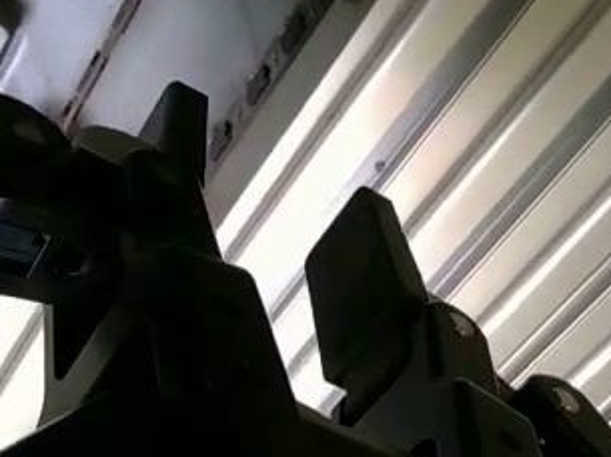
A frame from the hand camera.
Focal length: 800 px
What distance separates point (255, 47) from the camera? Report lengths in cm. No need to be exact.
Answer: 20 cm
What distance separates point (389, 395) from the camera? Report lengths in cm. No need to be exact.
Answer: 12 cm
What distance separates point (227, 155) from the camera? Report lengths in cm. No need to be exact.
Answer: 22 cm
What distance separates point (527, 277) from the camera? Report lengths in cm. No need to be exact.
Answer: 25 cm
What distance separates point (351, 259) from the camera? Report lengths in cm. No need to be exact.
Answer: 14 cm
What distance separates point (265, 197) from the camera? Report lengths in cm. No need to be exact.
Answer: 23 cm
